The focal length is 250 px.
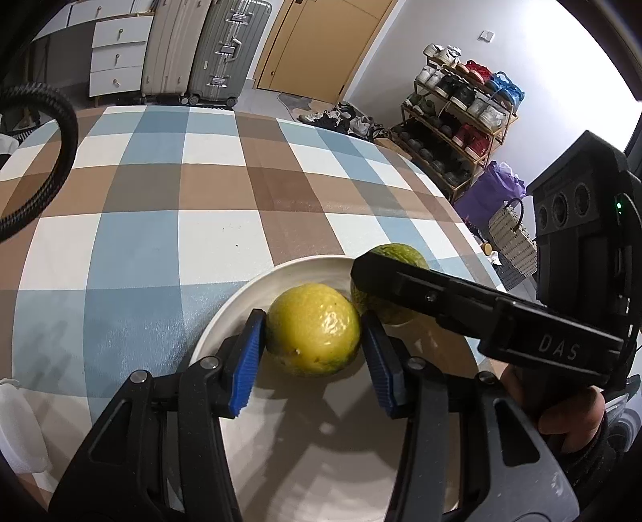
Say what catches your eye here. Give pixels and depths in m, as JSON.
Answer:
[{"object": "smooth yellow-green fruit", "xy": [313, 329], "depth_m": 0.097}, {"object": "shoe rack", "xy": [462, 116], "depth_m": 1.166}, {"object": "checked tablecloth", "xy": [161, 225], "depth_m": 0.153}, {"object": "plate", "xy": [225, 317], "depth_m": 0.109}]

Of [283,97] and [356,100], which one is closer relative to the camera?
[283,97]

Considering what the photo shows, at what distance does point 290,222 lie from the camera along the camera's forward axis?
20.7 cm

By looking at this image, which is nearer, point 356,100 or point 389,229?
point 389,229

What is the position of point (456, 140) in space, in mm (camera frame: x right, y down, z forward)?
(833, -649, 1170)

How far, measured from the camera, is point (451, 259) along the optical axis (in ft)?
0.933

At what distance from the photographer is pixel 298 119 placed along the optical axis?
1.527 meters

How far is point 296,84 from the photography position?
184.6cm

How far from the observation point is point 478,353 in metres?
0.201

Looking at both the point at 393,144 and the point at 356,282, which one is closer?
the point at 356,282

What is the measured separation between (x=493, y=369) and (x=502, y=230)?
889 mm

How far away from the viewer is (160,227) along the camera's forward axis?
15.1 cm

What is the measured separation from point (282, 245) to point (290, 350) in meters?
0.104

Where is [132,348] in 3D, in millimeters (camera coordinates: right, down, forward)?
(-98, 52, 99)

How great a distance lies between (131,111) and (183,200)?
206mm

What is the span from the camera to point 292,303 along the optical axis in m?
0.105

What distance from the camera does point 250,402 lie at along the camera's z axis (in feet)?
0.342

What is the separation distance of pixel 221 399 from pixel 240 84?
163.0cm
